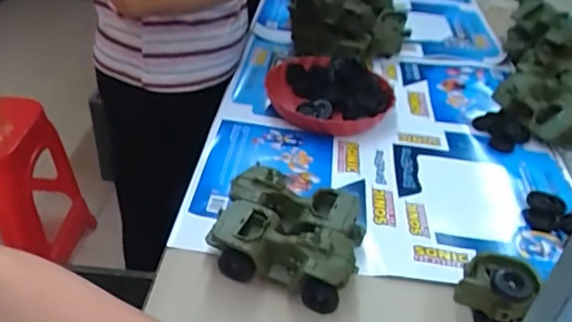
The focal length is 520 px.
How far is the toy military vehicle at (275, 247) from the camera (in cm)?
68.1
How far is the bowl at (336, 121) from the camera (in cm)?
100.5
